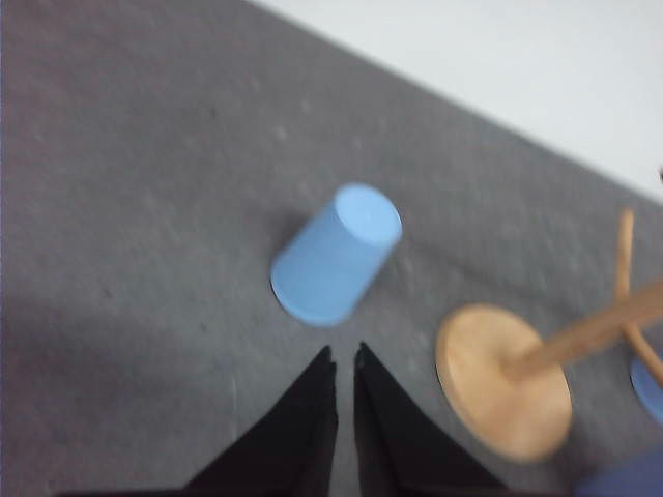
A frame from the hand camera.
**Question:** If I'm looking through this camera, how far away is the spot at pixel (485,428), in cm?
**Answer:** 41.3 cm.

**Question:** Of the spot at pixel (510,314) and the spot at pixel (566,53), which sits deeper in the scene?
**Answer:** The spot at pixel (566,53).

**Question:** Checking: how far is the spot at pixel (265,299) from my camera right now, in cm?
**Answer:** 40.9 cm.

